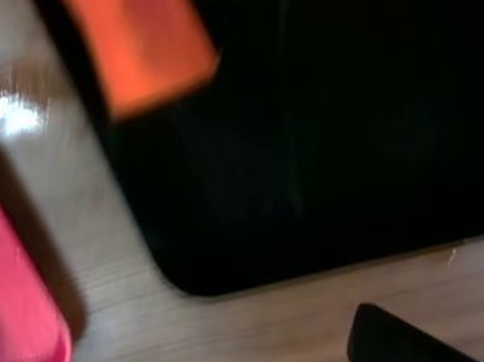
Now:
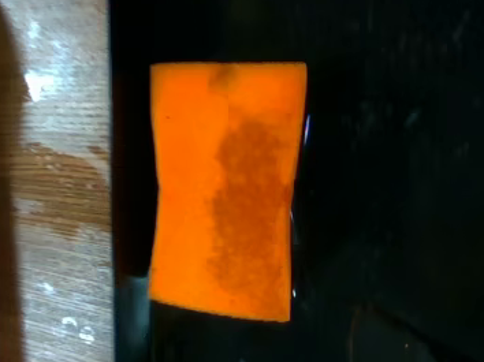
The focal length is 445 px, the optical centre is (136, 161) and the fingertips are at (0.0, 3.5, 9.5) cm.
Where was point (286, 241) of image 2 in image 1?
[184, 5]
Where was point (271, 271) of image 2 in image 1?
[184, 32]
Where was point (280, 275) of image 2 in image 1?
[192, 31]
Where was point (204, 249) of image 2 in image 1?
[133, 46]
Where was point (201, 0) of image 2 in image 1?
out of view
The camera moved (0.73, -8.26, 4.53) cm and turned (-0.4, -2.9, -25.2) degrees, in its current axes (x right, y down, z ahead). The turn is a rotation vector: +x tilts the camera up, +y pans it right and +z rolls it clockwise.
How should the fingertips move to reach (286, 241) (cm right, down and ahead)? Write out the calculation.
Match in image 1: (184, 5)
Lens distortion: small
Without the rotation = (184, 5) rotated by (0.4, 2.9, 25.2) degrees = (270, 41)
Parallax in y = 41 - 241 = -200 px
Pixels from centre = 41 - 161 = -120 px
Depth = (focal length * move down - pixels from centre * move ahead) / parallax = (445 * (-8.26) - (-120) * 4.53) / (-200) = (-3675.7 - (-543.6)) / (-200) = -3132.1 / (-200) = 15.7 cm
Right of the camera = (x - centre x) * depth / focal length = (286 - 136) * 15.7 / 445 = 5.3 cm
Down from the camera = (y - centre y) * depth / focal length = (241 - 161) * 15.7 / 445 = 2.8 cm
Offset = (right, down, depth) - fingertips = (5.3, 2.8, 15.7) - (0.0, 3.5, 9.5) = (5.3, -0.7, 6.2) cm
Would the fingertips close on that exact spot? no
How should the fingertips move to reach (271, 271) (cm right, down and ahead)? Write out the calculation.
Match in image 1: (184, 32)
Lens distortion: small
Without the rotation = (184, 32) rotated by (0.4, 2.9, 25.2) degrees = (258, 65)
Parallax in y = 65 - 271 = -206 px
Pixels from centre = 65 - 161 = -96 px
Depth = (focal length * move down - pixels from centre * move ahead) / parallax = (445 * (-8.26) - (-96) * 4.53) / (-206) = (-3675.7 - (-434.88)) / (-206) = -3240.82 / (-206) = 15.7 cm
Right of the camera = (x - centre x) * depth / focal length = (271 - 136) * 15.7 / 445 = 4.8 cm
Down from the camera = (y - centre y) * depth / focal length = (271 - 161) * 15.7 / 445 = 3.9 cm
Offset = (right, down, depth) - fingertips = (4.8, 3.9, 15.7) - (0.0, 3.5, 9.5) = (4.8, 0.4, 6.2) cm
Would the fingertips close on that exact spot? no
